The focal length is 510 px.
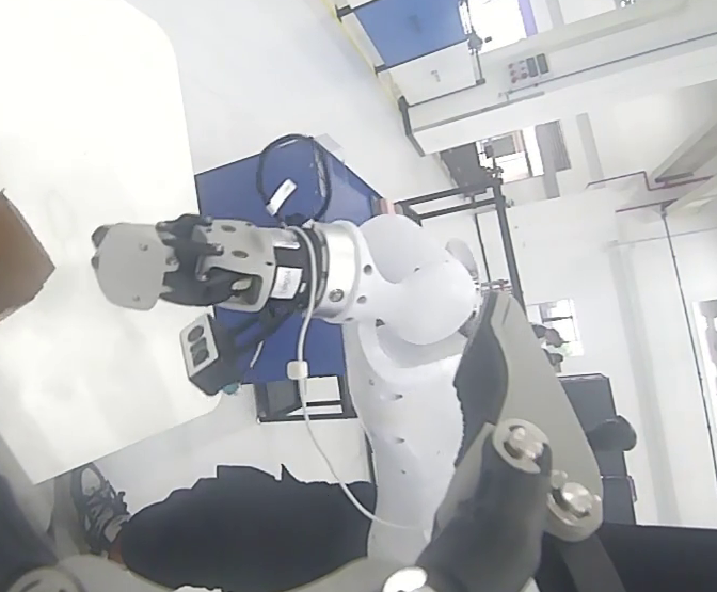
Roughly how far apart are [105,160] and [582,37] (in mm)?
6087

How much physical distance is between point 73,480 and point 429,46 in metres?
5.36

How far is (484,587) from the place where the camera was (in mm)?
68

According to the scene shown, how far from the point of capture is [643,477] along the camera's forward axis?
6.78 metres

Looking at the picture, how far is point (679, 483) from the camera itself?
21.989 ft

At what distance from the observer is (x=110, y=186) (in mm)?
567

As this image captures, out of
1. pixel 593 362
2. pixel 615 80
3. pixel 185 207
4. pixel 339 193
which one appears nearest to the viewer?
pixel 185 207

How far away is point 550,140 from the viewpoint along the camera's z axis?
7070mm

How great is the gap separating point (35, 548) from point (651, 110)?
8.00 m

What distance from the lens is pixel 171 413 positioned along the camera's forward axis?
0.61 metres

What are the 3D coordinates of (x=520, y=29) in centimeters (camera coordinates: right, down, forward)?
(183.4, -304.2, 614.7)

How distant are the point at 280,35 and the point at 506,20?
387.8 cm

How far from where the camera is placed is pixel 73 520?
1161 mm

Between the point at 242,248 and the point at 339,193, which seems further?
the point at 339,193

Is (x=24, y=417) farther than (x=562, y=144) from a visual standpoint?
No

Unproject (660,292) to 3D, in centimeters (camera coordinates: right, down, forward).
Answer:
(360.6, -4.7, 698.7)

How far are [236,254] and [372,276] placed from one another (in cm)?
11.8

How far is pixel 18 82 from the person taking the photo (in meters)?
0.45

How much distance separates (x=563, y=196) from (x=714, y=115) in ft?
5.88

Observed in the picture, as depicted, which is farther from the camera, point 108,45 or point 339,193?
point 339,193

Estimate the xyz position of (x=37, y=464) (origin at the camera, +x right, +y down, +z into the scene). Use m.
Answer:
(-0.287, 0.156, 0.416)

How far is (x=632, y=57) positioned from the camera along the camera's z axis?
5.50 m

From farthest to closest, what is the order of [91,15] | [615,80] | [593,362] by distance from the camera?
[593,362] → [615,80] → [91,15]
